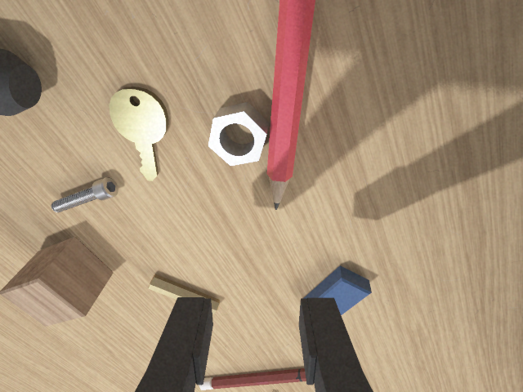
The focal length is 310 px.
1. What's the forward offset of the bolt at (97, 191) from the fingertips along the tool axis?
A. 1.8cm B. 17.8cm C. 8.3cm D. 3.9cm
D. 3.9cm
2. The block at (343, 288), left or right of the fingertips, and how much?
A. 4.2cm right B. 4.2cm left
A. 4.2cm right
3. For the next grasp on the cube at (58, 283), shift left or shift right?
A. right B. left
B. left
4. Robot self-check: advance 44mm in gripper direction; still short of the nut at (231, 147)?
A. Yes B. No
B. No
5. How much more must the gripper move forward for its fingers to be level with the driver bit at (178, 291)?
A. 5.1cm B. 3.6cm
A. 5.1cm
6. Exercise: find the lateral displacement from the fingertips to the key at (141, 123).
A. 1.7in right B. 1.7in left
B. 1.7in left
